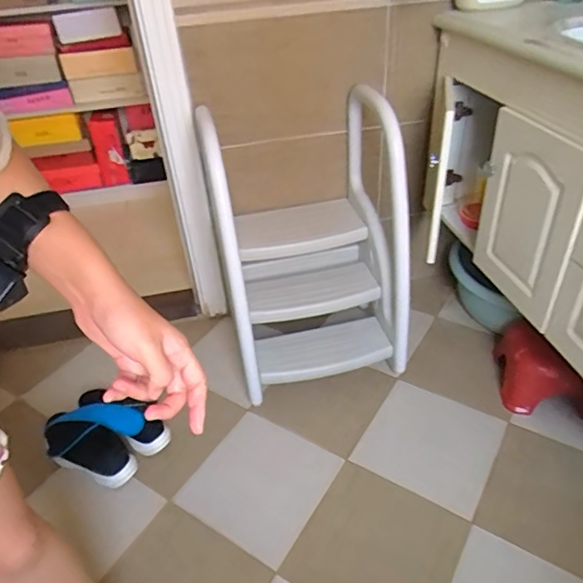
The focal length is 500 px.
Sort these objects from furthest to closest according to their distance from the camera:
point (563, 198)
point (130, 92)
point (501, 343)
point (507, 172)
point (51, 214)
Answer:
point (130, 92)
point (501, 343)
point (507, 172)
point (563, 198)
point (51, 214)

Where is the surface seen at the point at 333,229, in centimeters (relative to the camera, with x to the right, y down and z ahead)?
(11.9, -17.5, 140.4)

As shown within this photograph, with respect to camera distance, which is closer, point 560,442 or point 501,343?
point 560,442

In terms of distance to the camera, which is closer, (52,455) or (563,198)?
(563,198)

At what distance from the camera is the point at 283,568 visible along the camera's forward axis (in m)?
1.00

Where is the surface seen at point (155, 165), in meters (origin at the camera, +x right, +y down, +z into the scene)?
(-0.600, -0.556, 2.193)

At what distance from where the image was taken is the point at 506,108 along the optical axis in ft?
3.29

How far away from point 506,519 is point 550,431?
25.2 centimetres

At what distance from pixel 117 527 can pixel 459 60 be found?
1.34 metres

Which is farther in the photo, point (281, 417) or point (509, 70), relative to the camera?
point (281, 417)

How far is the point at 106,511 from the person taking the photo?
113.1 centimetres

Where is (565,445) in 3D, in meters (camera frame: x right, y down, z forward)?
(0.636, 0.357, 1.151)

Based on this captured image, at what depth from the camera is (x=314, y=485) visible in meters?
1.16

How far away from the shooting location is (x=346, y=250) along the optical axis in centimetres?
139.3

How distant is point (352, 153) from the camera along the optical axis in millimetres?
1385

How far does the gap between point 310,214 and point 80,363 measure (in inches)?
31.40

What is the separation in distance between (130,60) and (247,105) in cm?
98.4

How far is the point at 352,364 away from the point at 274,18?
90.9cm

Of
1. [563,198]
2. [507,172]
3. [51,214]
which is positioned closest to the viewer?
[51,214]

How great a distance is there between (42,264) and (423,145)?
4.040ft

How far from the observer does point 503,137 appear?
102.7 centimetres

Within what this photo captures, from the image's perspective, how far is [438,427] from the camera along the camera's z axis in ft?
4.08

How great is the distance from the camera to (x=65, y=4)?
6.296 ft
